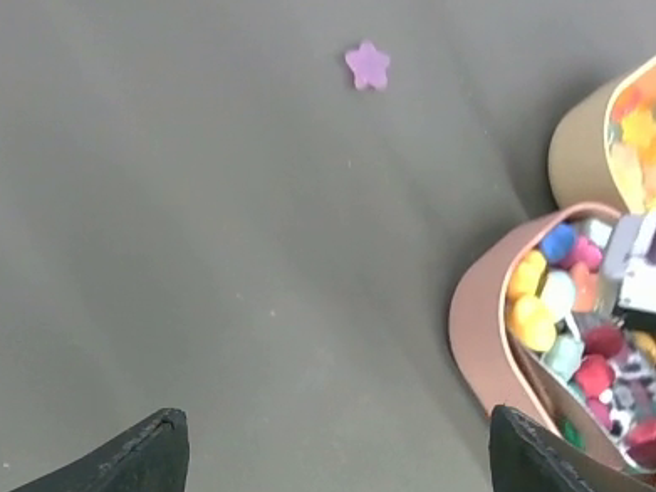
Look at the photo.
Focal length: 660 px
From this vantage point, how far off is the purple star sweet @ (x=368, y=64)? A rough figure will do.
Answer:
29 centimetres
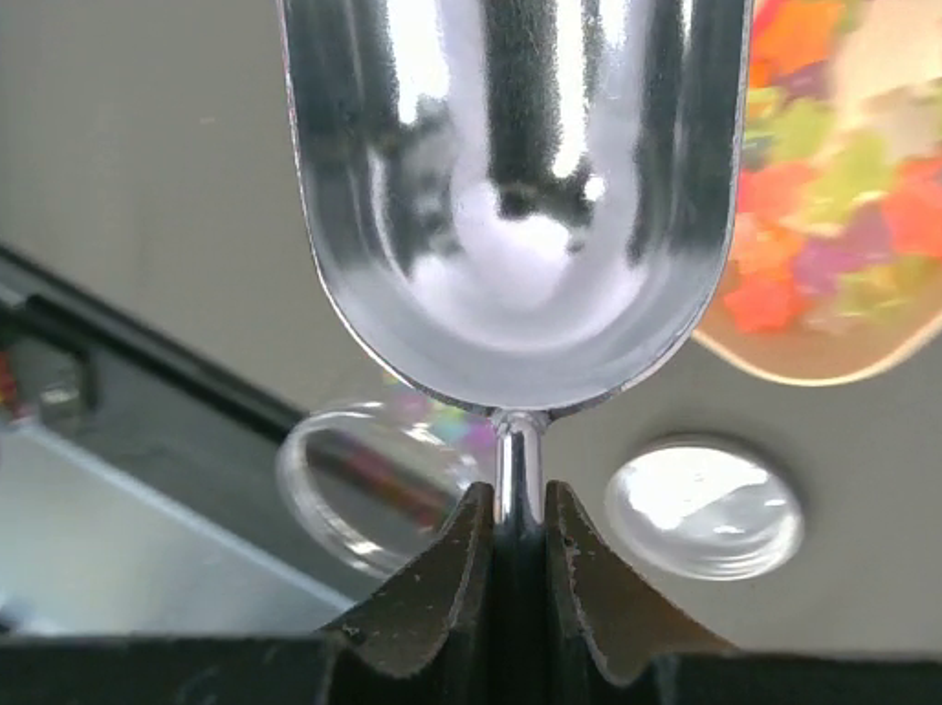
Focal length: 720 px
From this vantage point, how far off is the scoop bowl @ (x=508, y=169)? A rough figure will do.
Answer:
9 centimetres
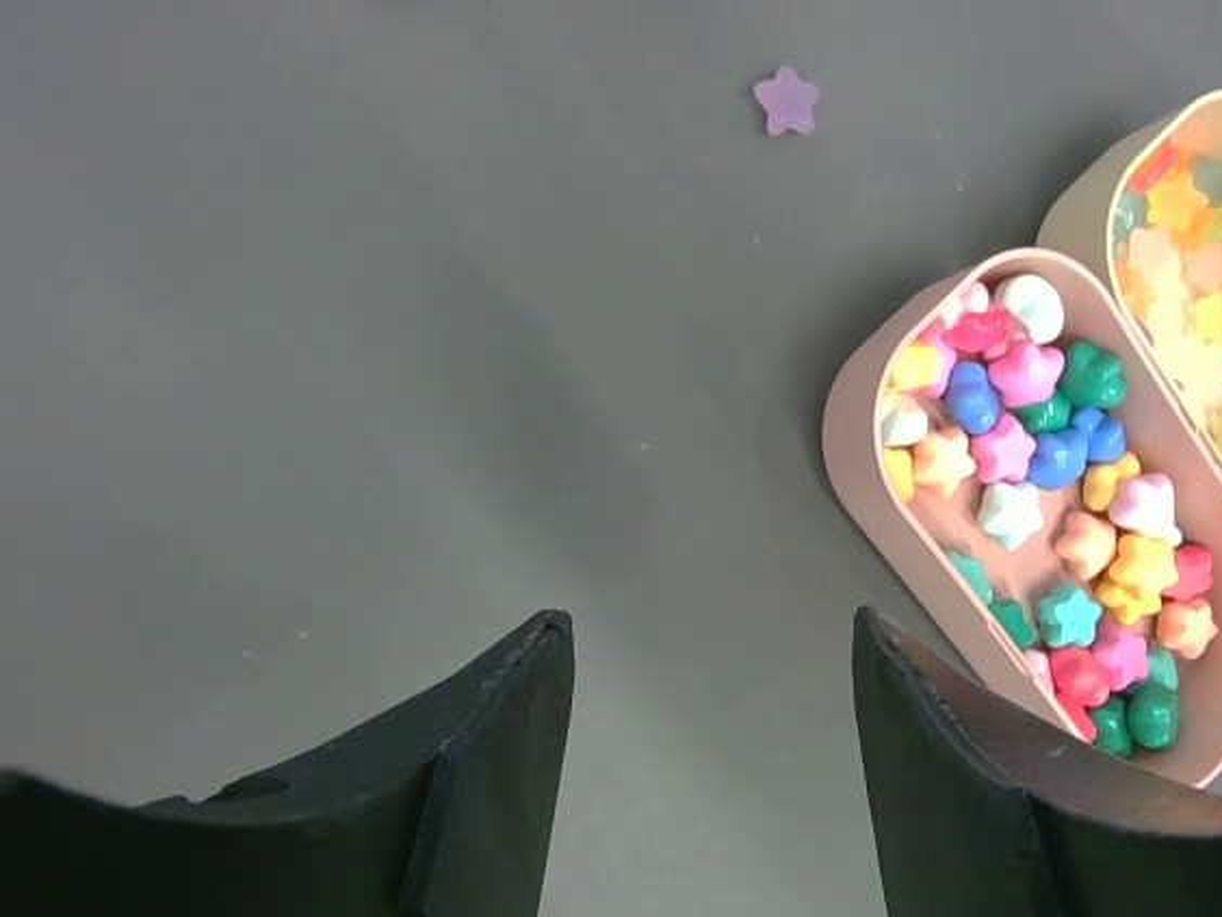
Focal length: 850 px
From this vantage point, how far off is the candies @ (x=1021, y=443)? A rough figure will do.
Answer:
29 centimetres
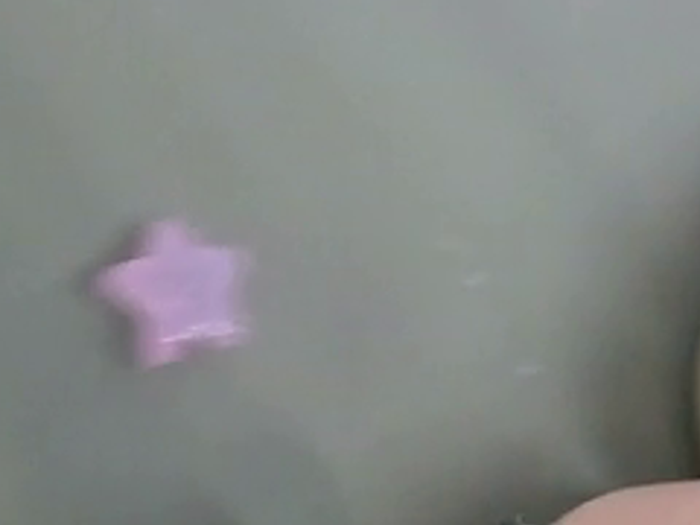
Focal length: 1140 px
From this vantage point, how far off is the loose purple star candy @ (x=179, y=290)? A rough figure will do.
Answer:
17 centimetres
